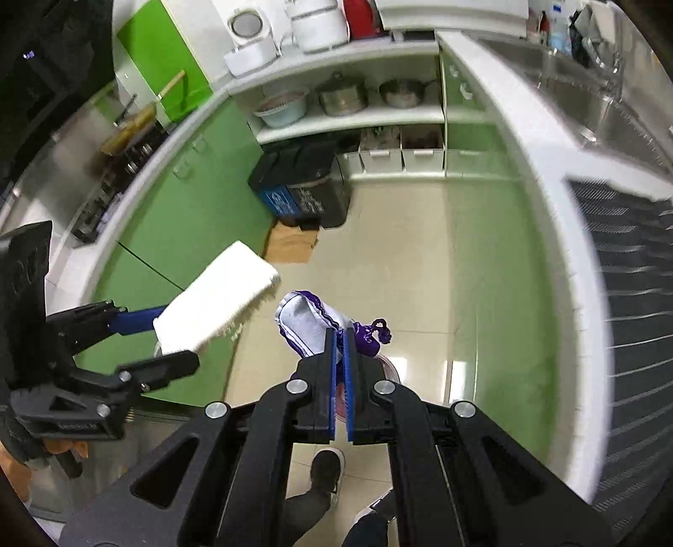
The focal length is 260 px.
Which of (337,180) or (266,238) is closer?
(337,180)

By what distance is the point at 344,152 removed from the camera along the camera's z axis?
1.23 m

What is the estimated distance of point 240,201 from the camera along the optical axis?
1.10 meters

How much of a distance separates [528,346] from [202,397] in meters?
1.12

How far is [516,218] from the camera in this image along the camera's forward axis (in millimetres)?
262

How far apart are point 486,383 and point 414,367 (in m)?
0.55

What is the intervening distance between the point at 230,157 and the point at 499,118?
3.480 ft

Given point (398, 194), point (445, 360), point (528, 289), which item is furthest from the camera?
point (398, 194)

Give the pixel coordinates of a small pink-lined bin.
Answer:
[389,366]

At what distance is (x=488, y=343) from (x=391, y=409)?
422mm

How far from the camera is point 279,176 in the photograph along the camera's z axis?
1062 millimetres

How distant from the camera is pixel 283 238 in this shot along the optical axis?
1.35 metres

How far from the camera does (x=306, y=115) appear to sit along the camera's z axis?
117.1cm

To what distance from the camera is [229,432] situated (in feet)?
0.20

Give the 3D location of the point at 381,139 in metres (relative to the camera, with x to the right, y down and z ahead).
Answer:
(0.232, -0.695, 1.215)

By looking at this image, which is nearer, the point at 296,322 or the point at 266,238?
the point at 296,322

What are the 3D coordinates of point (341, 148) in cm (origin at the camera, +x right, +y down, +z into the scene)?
(2.6, -65.4, 125.2)

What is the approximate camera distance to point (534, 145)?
0.19 meters
